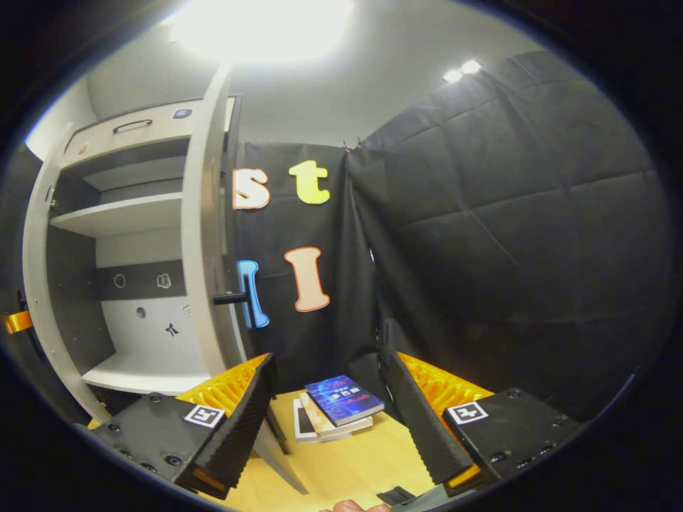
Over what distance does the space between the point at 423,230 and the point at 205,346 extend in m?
0.76

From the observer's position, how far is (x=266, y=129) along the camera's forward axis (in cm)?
104.4

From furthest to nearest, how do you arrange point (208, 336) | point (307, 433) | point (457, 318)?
point (457, 318) → point (307, 433) → point (208, 336)

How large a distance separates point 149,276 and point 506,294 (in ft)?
3.41

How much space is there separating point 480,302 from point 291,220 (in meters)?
0.85

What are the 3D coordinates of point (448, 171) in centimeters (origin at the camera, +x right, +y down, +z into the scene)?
(35.8, -31.9, 65.4)

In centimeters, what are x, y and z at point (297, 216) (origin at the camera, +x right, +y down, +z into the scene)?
(-20.1, -20.8, 102.8)

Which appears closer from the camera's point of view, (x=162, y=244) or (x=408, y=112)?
(x=162, y=244)

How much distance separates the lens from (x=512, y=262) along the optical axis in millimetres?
493

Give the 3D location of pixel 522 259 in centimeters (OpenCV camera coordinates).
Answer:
(48.2, 0.6, 46.7)

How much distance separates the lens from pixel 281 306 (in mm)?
918

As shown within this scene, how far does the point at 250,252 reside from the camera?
0.90 meters

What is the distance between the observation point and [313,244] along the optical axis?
3.405ft

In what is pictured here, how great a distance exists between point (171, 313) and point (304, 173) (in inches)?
36.68

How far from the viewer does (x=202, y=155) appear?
0.14 m

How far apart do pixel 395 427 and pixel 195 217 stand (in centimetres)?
75.1

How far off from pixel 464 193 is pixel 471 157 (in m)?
0.14

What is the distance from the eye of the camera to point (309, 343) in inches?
37.33

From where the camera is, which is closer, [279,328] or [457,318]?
[457,318]

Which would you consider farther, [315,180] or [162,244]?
[315,180]

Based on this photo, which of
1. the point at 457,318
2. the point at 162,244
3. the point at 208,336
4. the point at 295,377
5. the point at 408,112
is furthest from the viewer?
the point at 295,377

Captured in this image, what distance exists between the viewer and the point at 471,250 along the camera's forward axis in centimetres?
60.9

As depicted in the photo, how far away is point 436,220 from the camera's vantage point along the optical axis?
71.5cm
